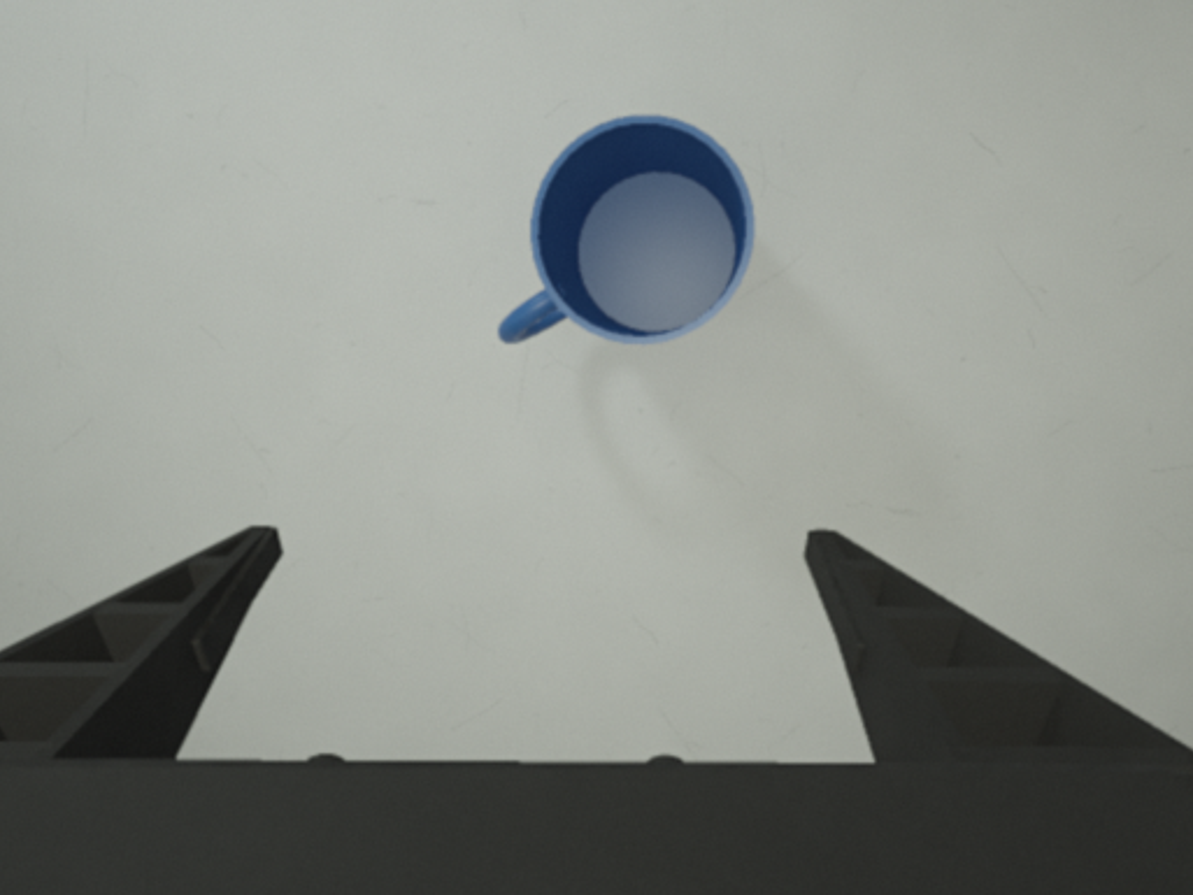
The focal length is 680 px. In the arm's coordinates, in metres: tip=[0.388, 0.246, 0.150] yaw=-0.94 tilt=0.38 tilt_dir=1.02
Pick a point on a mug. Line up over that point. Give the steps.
Mug: at (636, 233)
Going straight down, the gripper lands at: (645, 394)
Offset right in the image ~ -0.006 m
Offset up in the image ~ 0.084 m
Image right, in the arm's axes = (cos(yaw), sin(yaw)) = (cos(-0.94), sin(-0.94)) = (0.590, -0.808)
Image up, in the arm's axes = (-sin(yaw), cos(yaw)) = (0.808, 0.590)
Move = offset right * image right + offset up * image up = -0.006 * (0.590, -0.808) + 0.084 * (0.808, 0.590) = (0.064, 0.054) m
Goal = tip + move = (0.388, 0.246) + (0.064, 0.054) = (0.452, 0.300) m
Distance to move = sqrt(0.064**2 + 0.054**2) = 0.084 m
Lined up before the move (within 0.02 m)? 0.084 >= 0.02, so no
